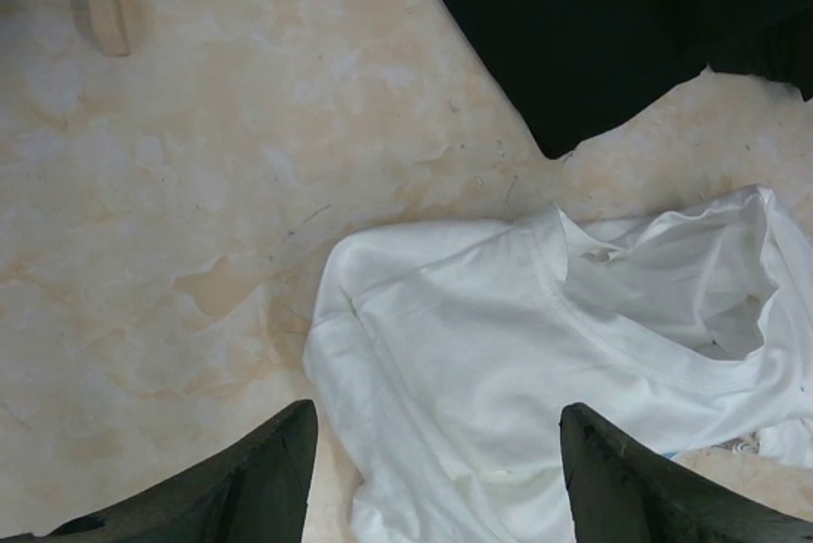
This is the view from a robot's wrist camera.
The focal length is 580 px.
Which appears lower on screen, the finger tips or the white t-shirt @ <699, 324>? The finger tips
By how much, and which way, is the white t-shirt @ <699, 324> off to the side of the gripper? Right: 14.9 cm
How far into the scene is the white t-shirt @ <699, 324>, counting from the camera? 32.9 cm
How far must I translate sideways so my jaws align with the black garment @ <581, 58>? Right: 8.9 cm
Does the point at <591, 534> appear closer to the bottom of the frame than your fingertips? Yes
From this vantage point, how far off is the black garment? 36.7 cm
